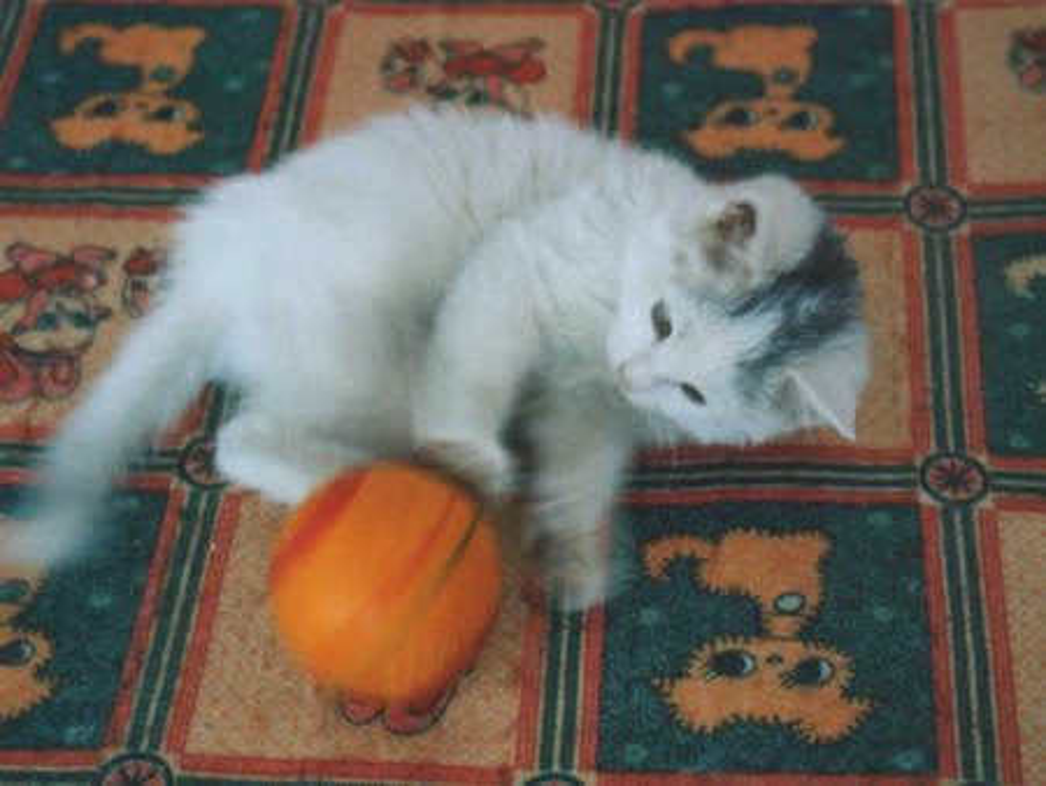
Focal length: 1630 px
What would you say the width of the orange ball is?
Answer:
6.5 cm.
Compute the depth of the orange ball in camera coordinates.
Answer:
44.1 cm.
